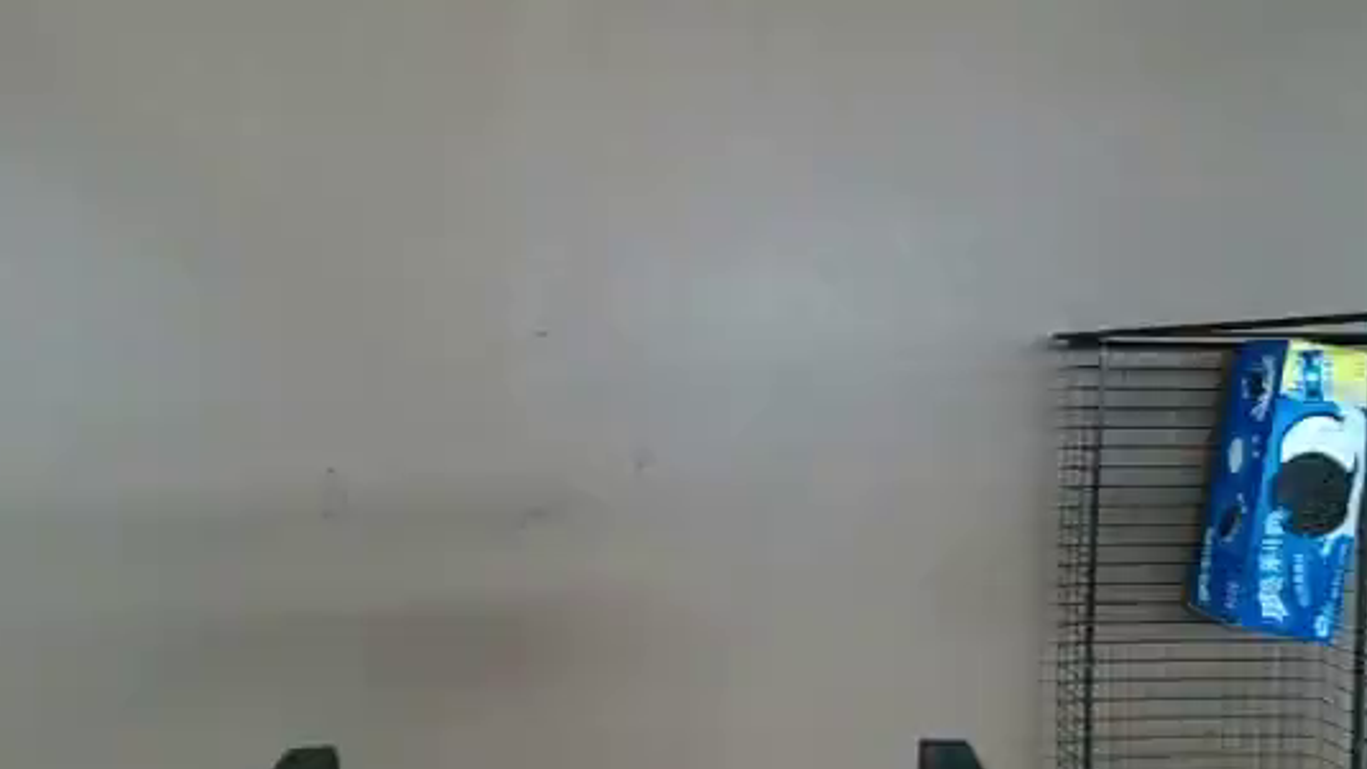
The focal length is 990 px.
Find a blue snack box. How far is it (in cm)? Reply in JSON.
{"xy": [1289, 458], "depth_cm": 57.6}
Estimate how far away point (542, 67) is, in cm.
61.0
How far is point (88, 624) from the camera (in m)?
0.60
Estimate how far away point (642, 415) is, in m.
0.62
